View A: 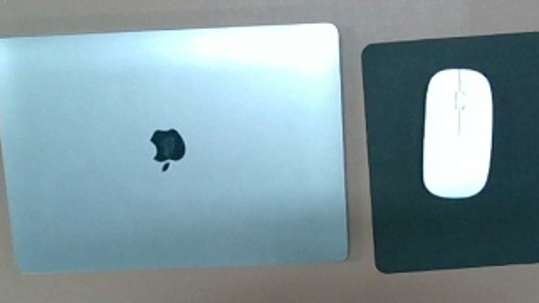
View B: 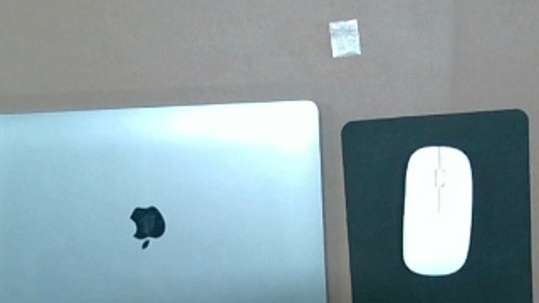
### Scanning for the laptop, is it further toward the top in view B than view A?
no

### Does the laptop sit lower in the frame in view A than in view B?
no

